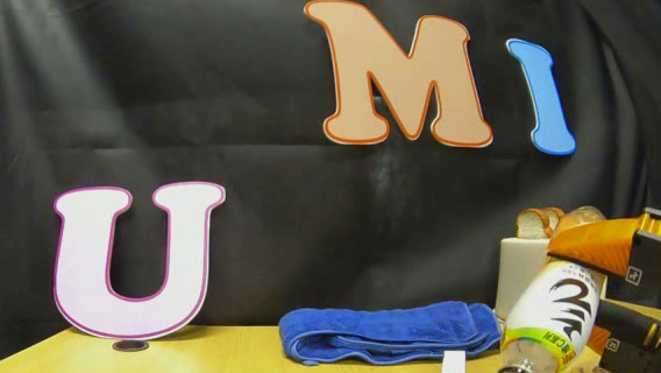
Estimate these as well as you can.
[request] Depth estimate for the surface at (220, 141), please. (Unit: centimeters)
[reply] 57.1
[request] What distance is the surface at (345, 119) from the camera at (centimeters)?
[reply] 60.9
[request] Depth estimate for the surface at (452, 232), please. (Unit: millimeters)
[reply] 674
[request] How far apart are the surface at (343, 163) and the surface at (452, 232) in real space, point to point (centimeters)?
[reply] 25.3
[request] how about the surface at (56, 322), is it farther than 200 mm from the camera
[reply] Yep.
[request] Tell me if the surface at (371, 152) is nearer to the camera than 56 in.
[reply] Yep.
